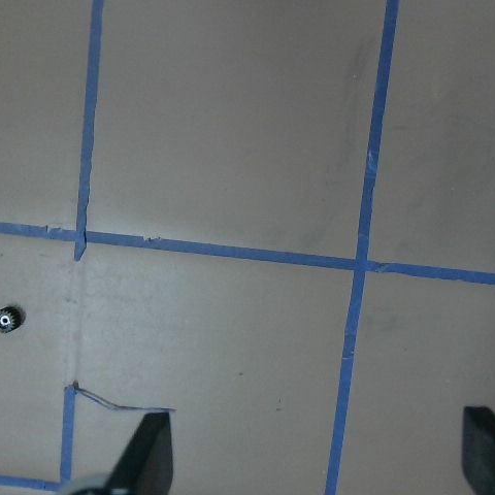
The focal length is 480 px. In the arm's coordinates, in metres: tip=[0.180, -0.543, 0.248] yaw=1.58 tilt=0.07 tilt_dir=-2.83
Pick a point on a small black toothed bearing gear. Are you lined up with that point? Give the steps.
Small black toothed bearing gear: at (9, 319)
Where the gripper would land: (299, 300)
Offset right in the picture ≈ -0.257 m
Offset up in the picture ≈ -0.011 m
Picture right, in the arm's axes = (cos(yaw), sin(yaw)) = (cos(1.58), sin(1.58)) = (-0.009, 1.000)
Picture up, in the arm's axes = (-sin(yaw), cos(yaw)) = (-1.000, -0.009)
Move = offset right × picture right + offset up × picture up = -0.257 × (-0.009, 1.000) + (-0.011) × (-1.000, -0.009) = (0.013, -0.257) m
New position = tip + move = (0.180, -0.543) + (0.013, -0.257) = (0.193, -0.800) m
Distance to move = √(0.013² + (-0.257)²) = 0.257 m
Lined up (within 0.02 m)? 0.257 ≥ 0.02, so no
